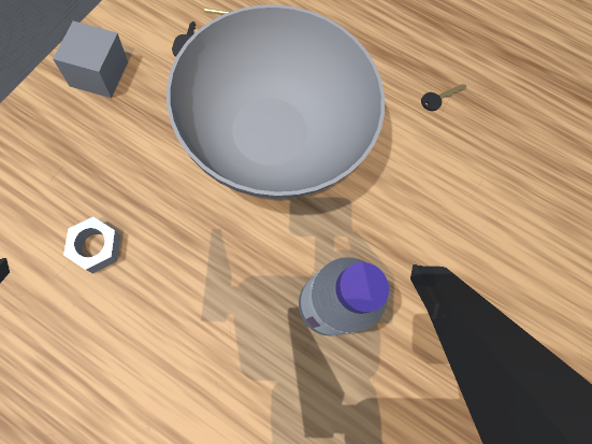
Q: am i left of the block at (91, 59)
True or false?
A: False.
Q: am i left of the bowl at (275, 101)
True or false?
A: True.
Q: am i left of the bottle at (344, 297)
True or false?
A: True.
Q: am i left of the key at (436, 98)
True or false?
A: True.
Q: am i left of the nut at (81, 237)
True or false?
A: False.
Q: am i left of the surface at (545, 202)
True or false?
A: True.
